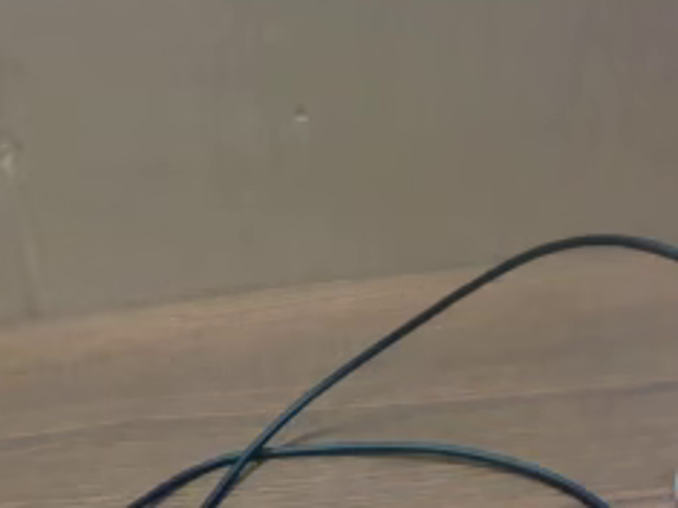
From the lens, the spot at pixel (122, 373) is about 54 centimetres away.
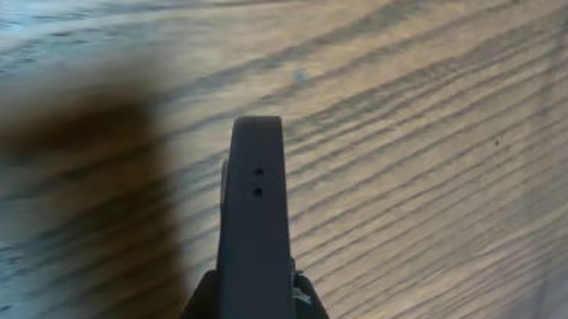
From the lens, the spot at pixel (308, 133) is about 14 centimetres away.
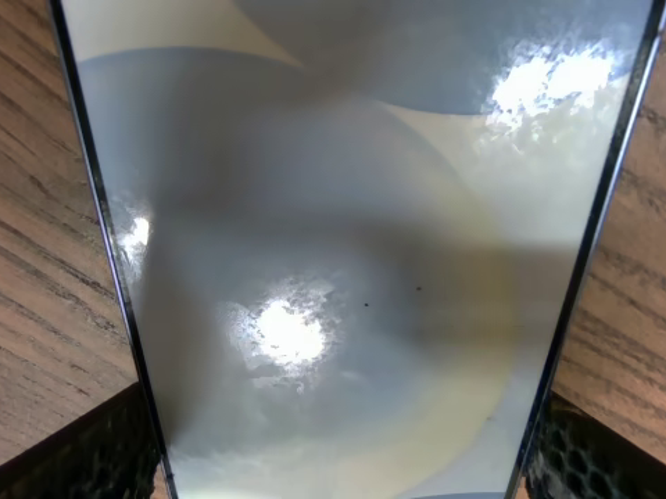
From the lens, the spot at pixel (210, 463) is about 10 centimetres away.
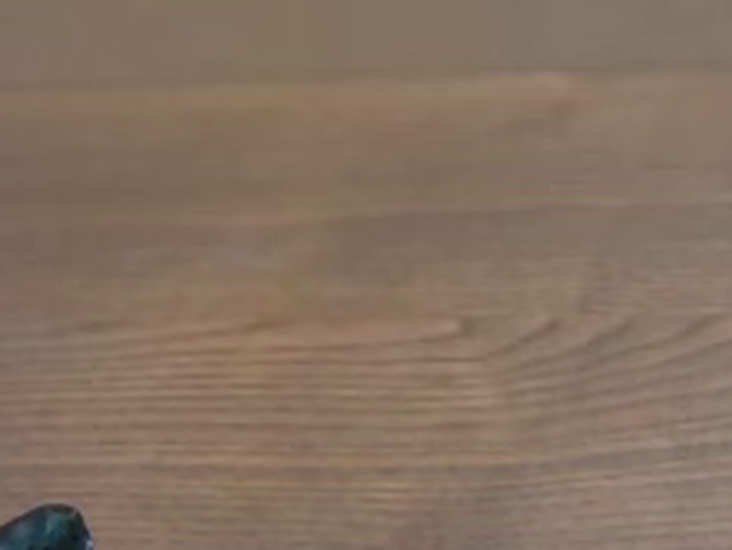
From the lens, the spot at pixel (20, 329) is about 47 centimetres away.
